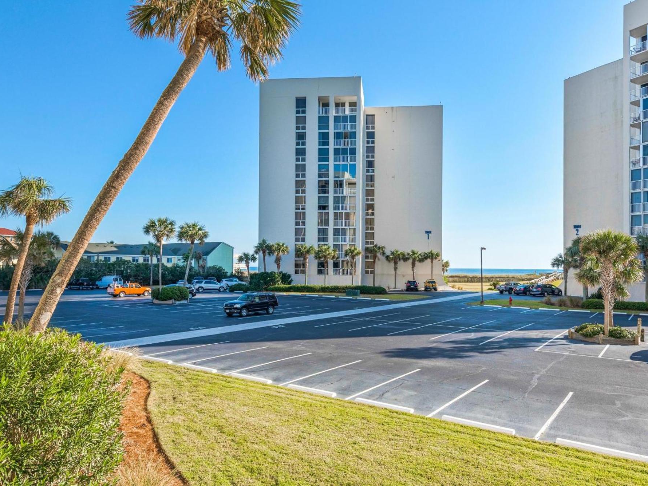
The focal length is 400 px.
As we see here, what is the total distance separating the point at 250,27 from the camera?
1034cm

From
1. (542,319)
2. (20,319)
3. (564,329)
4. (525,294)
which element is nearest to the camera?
(20,319)

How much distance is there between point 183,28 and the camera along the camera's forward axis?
31.4 feet

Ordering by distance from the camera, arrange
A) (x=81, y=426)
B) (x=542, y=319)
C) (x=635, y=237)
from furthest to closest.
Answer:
(x=635, y=237), (x=542, y=319), (x=81, y=426)

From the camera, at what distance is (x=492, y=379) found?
12.0 m

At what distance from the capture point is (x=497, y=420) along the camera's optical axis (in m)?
8.68

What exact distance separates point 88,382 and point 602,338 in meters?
21.1

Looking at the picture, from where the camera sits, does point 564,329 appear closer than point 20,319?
No

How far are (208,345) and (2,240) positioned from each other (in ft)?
37.3

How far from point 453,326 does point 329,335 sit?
8.21 m

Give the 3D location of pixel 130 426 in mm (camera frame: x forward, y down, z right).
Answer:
(7403, 3311, -3485)

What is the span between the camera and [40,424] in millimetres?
3924

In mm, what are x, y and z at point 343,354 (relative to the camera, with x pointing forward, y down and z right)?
(15483, 4273, 777)

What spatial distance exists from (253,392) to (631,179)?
44.5m

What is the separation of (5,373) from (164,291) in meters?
35.0

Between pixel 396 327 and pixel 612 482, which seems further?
pixel 396 327

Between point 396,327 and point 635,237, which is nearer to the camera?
point 396,327

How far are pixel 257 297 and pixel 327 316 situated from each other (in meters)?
5.01

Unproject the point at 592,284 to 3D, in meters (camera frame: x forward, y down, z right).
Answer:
(21.84, 2.30, 14.93)

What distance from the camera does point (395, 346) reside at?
17.3 metres

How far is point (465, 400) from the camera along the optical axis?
395 inches

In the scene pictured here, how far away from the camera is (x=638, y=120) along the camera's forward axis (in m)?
38.7

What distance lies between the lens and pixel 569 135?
46.8m
